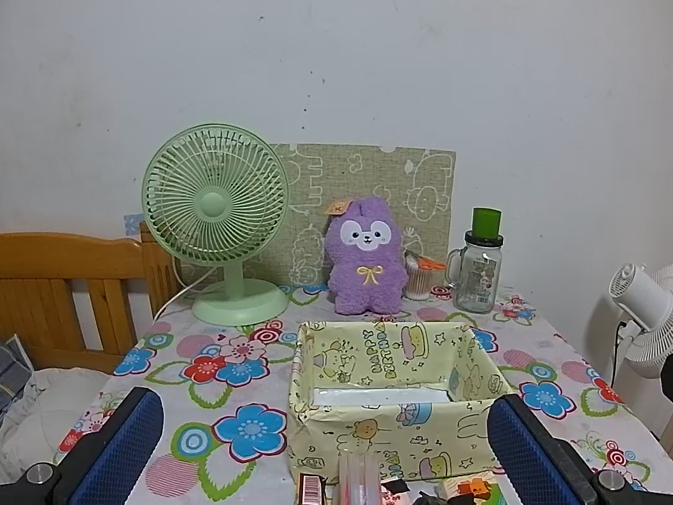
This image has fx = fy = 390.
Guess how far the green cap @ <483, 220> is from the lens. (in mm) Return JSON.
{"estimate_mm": 637}

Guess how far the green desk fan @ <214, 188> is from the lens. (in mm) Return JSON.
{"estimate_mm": 514}

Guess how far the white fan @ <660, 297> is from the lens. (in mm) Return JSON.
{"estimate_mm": 634}

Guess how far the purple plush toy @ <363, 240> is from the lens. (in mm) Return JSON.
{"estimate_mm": 682}

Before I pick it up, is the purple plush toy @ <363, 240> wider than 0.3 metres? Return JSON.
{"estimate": false}

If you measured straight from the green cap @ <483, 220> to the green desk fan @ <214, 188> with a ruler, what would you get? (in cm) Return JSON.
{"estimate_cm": 44.5}

